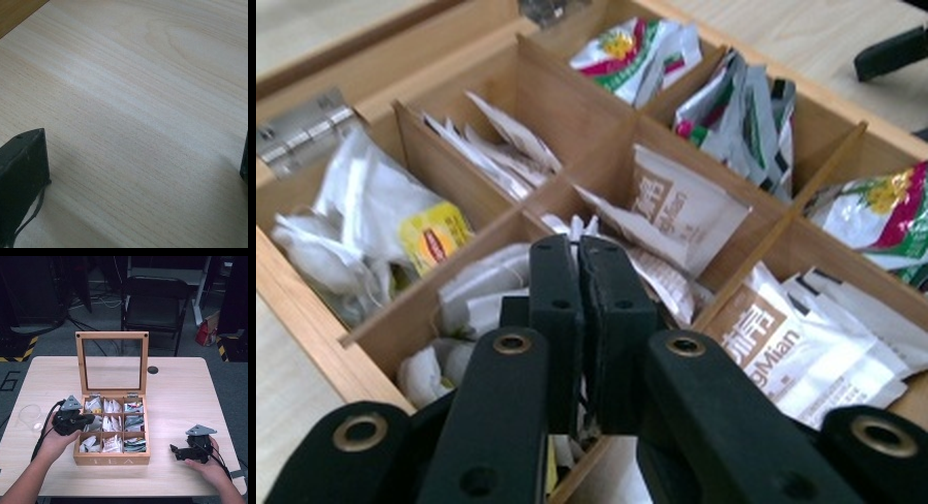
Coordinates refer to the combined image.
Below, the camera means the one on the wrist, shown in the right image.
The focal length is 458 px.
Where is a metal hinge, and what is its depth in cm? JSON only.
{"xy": [301, 126], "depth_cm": 17.0}
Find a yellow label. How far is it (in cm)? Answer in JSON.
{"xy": [435, 238], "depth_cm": 16.6}
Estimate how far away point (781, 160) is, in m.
0.165
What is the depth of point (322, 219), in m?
0.157
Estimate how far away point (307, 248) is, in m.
0.144
